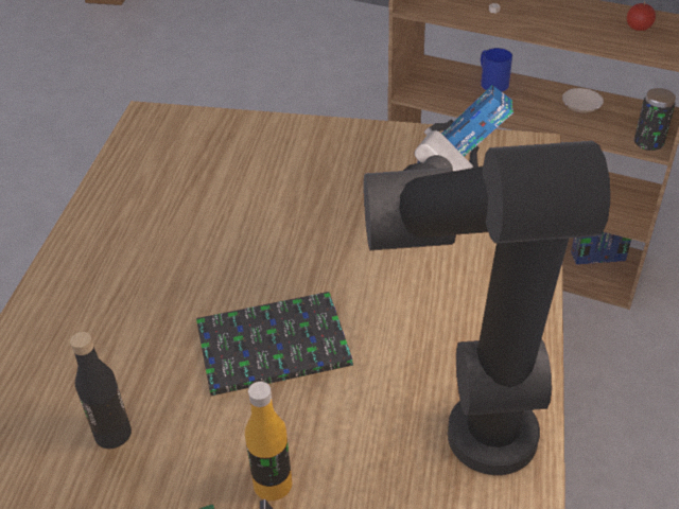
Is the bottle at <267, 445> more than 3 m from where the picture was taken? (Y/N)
N
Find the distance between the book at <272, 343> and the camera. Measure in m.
roughly 1.55 m
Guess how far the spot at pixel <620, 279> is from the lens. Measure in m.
roughly 2.76 m
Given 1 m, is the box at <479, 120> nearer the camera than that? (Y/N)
N
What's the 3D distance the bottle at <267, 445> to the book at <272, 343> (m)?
roughly 0.33 m
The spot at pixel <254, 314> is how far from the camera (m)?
roughly 1.60 m
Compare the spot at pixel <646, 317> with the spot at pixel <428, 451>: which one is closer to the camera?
the spot at pixel <428, 451>
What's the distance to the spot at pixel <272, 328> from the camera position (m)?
roughly 1.57 m
